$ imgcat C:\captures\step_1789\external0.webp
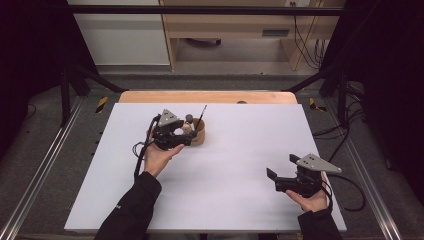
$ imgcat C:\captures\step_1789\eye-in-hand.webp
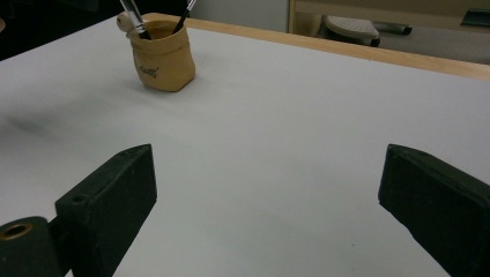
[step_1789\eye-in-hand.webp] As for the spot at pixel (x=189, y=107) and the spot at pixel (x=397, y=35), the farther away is the spot at pixel (x=397, y=35).
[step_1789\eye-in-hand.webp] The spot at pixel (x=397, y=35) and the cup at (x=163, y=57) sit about 205.7 centimetres from each other.
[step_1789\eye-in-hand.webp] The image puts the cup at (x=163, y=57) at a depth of 32.1 centimetres.
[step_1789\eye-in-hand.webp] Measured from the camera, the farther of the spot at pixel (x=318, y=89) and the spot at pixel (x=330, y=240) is the spot at pixel (x=318, y=89).
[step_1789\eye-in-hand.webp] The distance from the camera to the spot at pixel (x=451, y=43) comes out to 169.7 centimetres.
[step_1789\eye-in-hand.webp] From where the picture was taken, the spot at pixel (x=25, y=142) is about 29.9 centimetres away.
